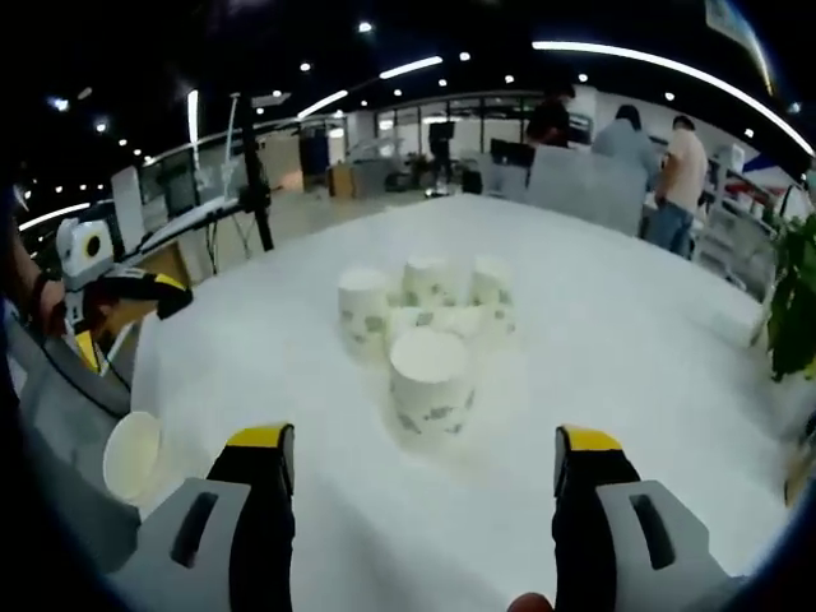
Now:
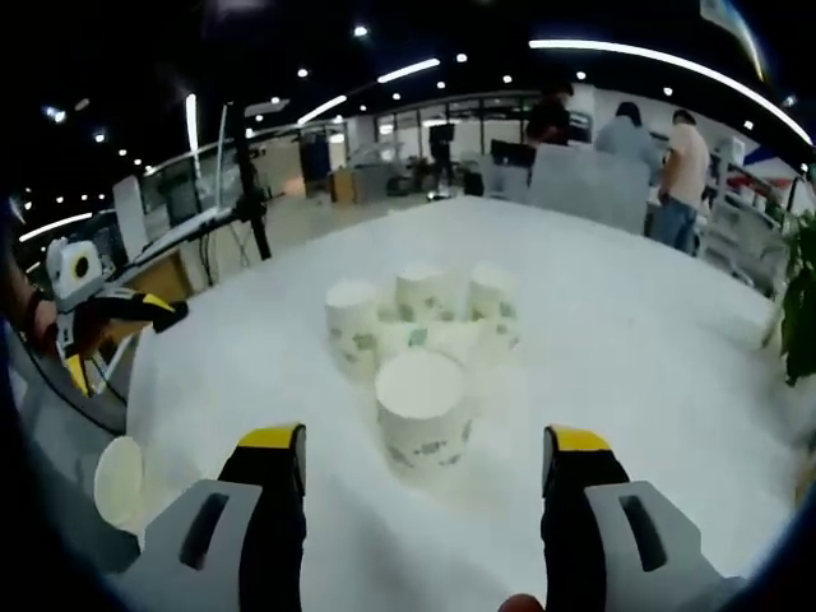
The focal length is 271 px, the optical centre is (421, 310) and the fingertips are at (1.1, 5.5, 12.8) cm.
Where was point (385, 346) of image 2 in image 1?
[392, 329]
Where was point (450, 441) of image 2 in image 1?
[456, 409]
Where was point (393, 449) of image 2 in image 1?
[403, 417]
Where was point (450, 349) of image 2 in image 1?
[456, 328]
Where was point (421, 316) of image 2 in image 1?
[426, 302]
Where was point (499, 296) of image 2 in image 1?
[498, 284]
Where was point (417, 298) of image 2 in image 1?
[423, 285]
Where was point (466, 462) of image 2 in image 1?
[468, 433]
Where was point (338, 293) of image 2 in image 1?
[350, 278]
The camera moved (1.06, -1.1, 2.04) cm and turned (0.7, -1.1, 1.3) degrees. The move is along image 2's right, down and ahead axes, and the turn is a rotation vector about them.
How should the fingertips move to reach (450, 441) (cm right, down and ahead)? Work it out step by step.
Same point in image 1: (456, 409)
Lens distortion: too large to triangulate
Depth by eye ≈ 14.6 cm
Right of the camera ≈ 1.7 cm
Down from the camera ≈ 7.8 cm
From the fingertips = (right, down, depth) - fingertips = (1.7, 7.8, 14.6) - (1.1, 5.5, 12.8) = (0.6, 2.3, 1.8) cm
Between the fingers? no
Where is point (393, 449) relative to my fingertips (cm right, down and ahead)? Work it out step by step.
Same point in image 1: (403, 417)
Lens distortion: too large to triangulate
Depth by eye ≈ 15.2 cm
Right of the camera ≈ -1.8 cm
Down from the camera ≈ 8.7 cm
From the fingertips = (right, down, depth) - fingertips = (-1.8, 8.7, 15.2) - (1.1, 5.5, 12.8) = (-2.9, 3.2, 2.4) cm
Between the fingers? no
